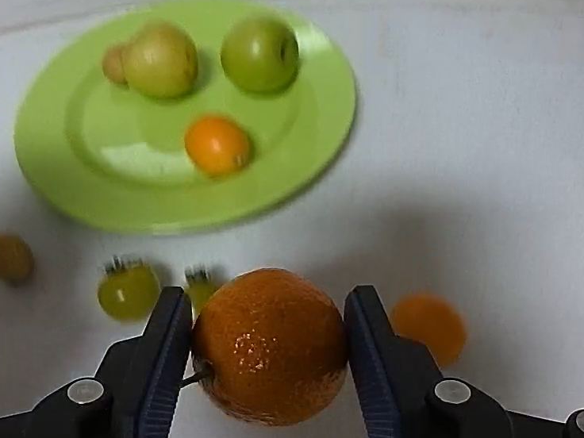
> I'm about to grab the small orange at (218,146). How wide is it (millimeters)? Return JSON.
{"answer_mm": 35}
> Compute the depth of the green plate in camera coordinates. I need it in millimeters. Return JSON.
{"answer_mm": 291}
